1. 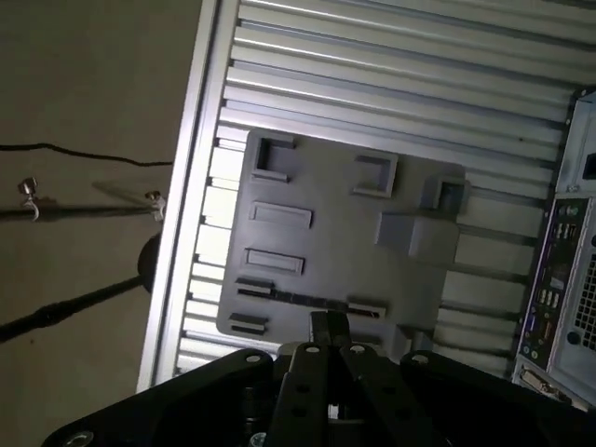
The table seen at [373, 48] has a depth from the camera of 0.36 metres.
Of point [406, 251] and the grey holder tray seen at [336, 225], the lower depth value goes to point [406, 251].
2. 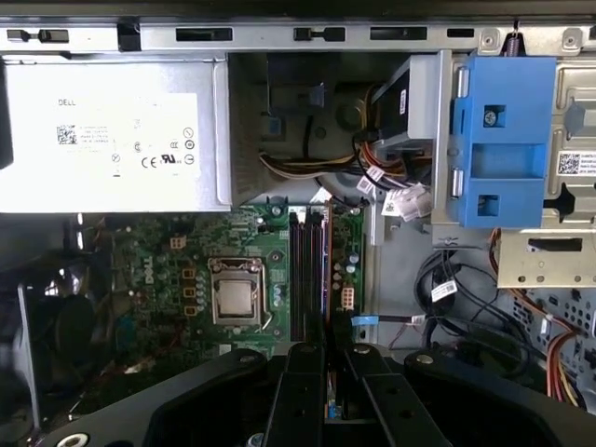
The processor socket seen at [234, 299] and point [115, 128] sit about 0.20 metres from each other.
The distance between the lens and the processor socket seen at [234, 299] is 0.35 metres.
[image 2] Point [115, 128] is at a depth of 0.19 metres.
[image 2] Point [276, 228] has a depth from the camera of 0.34 metres.
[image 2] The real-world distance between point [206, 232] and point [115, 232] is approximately 0.08 metres.
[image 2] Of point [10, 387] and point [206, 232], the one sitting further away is point [206, 232].
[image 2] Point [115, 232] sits 0.34 metres from the camera.
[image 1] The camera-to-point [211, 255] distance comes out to 0.37 metres.
